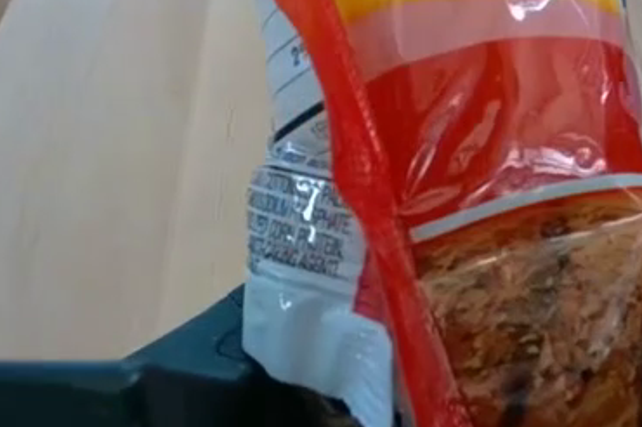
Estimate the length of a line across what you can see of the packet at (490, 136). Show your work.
Physical size ≈ 3.5 cm
Endpoints: (330, 158), (640, 117)
Size in pixels = sqrt((640 - 330)^2 + (158 - 117)^2) = 313 px
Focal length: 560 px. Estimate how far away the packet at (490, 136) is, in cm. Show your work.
Depth = focal length * physical size / size in pixels = 560 * 3.5 / 313 = 6.3 cm
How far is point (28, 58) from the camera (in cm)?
25.5
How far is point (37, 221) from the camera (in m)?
0.21
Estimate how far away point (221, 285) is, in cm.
20.6
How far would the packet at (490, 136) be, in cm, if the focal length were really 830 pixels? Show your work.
Depth = focal length * physical size / size in pixels = 830 * 3.5 / 313 = 9.3 cm
